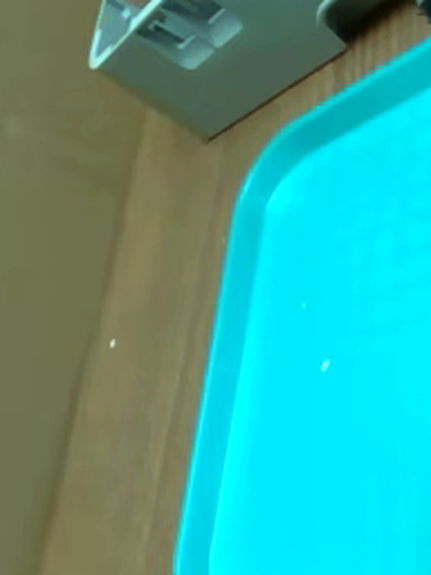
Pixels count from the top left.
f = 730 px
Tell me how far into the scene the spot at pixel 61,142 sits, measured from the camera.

657 mm

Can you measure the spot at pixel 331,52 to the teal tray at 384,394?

240 mm

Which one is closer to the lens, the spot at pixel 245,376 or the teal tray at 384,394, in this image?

the teal tray at 384,394

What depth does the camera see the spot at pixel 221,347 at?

432 mm

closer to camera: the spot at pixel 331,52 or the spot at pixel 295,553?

the spot at pixel 295,553

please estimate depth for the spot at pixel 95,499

526 mm

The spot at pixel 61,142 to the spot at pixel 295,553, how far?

444 mm

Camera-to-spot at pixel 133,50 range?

511 mm

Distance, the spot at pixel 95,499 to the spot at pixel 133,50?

318 mm

